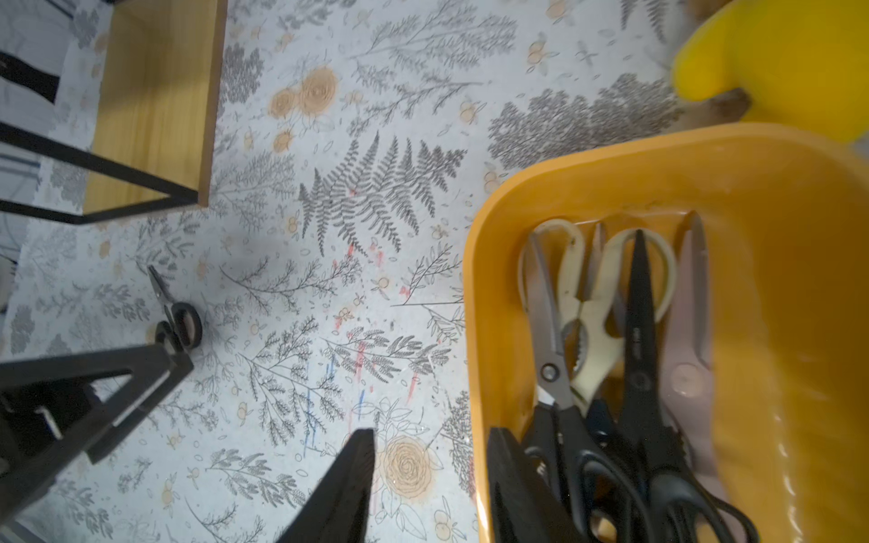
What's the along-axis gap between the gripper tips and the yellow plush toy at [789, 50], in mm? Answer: 92 mm
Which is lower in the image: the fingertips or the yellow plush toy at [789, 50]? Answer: the fingertips
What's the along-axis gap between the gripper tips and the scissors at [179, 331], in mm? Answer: 179 mm
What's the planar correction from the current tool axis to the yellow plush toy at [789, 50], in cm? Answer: right: 15.0 cm, up: 10.9 cm
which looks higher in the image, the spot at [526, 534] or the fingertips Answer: the fingertips
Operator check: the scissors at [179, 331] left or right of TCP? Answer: left
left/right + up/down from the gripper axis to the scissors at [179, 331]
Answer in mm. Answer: left: 249 mm, down: 95 mm
